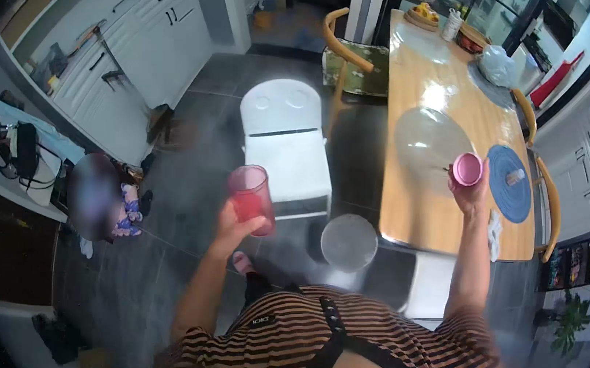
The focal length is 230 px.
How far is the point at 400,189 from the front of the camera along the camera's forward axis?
60.4cm

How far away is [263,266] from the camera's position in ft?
3.902

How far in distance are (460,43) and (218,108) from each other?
1.662 m

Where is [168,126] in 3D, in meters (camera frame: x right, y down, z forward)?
(-0.918, -0.406, 1.406)

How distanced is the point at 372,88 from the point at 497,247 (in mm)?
990

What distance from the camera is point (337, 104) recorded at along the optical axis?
1069 millimetres

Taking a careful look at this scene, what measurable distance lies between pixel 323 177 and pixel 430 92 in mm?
563

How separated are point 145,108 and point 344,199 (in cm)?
128.6

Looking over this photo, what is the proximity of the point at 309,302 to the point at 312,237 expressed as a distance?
913 millimetres

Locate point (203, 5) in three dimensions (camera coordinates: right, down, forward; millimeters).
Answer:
(-721, -1360, 1222)

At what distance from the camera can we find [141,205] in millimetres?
1288

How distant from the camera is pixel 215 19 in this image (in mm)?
1334

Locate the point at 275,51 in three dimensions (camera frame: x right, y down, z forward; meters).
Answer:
(-0.172, -1.131, 1.684)

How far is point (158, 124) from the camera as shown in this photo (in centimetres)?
127.1

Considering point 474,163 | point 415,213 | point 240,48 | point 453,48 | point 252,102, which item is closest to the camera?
point 474,163

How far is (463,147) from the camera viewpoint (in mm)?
668

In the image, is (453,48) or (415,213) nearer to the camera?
(415,213)

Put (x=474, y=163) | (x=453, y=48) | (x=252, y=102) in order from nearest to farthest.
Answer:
(x=474, y=163)
(x=252, y=102)
(x=453, y=48)

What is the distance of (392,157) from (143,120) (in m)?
1.364

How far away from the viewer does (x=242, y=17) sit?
1.402 meters

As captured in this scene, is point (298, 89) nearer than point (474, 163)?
No

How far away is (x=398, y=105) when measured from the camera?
27.37 inches
